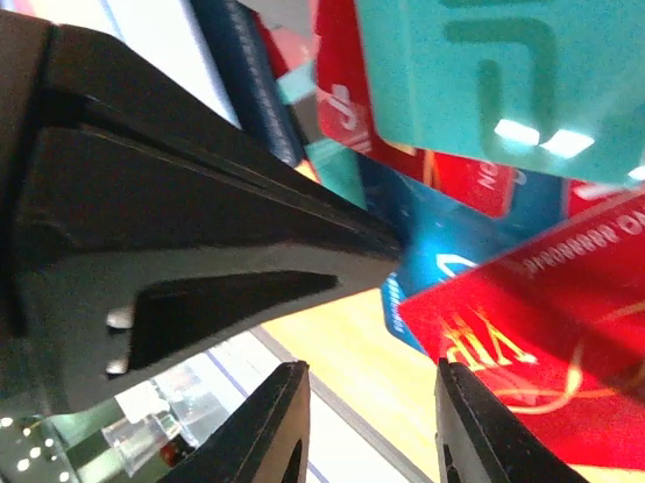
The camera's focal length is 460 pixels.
### Would choosing the blue VIP card located at 446,238 be an error if the request was for whichever of the blue VIP card located at 446,238 and the red VIP card located at 603,328 is further left in the image?
no

### Pushing the red VIP card located at 603,328 over toward the blue VIP card located at 446,238: left or right, camera view?
left

